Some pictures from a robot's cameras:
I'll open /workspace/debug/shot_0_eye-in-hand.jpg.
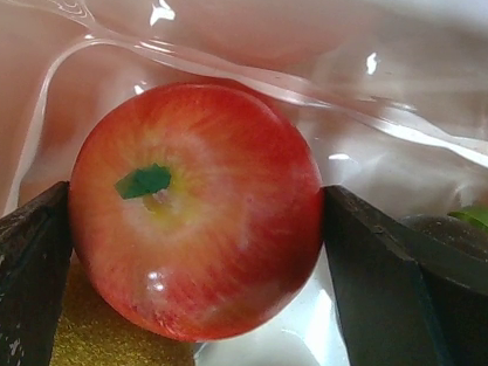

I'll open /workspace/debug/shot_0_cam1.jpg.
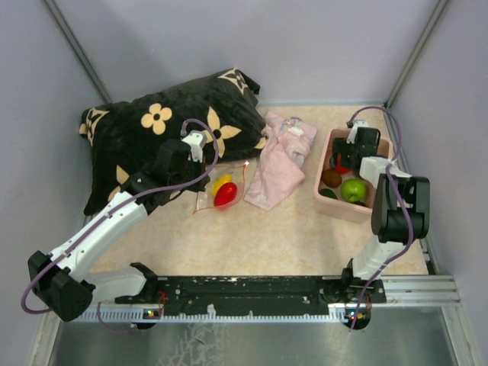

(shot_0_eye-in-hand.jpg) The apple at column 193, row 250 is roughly 7.1 cm across.
